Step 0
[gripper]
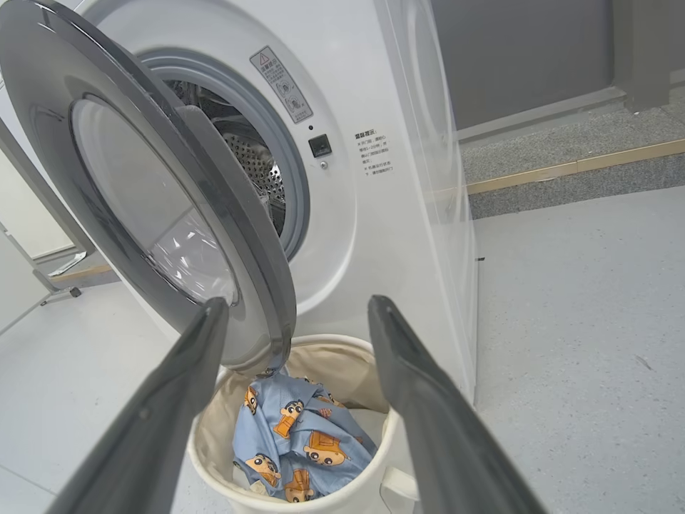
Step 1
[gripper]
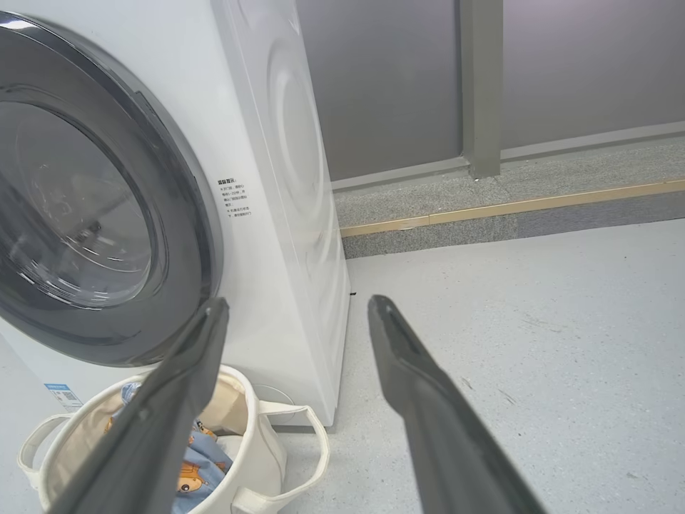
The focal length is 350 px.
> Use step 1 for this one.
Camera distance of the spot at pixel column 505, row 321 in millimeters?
Around 841 mm.
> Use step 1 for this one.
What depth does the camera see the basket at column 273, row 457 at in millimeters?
Close to 504 mm.
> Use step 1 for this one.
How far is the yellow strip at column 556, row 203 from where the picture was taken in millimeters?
It's about 1073 mm away.
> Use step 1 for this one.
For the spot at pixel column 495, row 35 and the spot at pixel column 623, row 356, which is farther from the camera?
The spot at pixel column 495, row 35 sits farther back.
